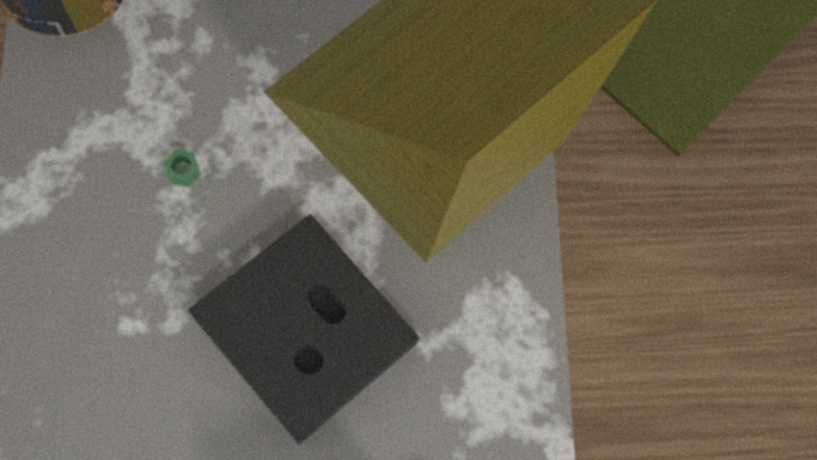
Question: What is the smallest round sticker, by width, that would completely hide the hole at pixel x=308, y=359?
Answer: 14 mm

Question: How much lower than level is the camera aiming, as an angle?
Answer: 70 deg

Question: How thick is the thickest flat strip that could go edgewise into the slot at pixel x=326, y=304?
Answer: 12 mm

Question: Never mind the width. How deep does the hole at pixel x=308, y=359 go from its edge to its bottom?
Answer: 8 mm

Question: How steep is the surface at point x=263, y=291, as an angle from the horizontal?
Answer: 0 deg

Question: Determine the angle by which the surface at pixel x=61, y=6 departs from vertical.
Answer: 0 deg

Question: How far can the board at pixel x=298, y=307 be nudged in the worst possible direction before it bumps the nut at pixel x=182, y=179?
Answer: 56 mm

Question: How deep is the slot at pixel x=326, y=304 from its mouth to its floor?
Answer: 9 mm

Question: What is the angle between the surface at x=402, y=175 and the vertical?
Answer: 0 deg

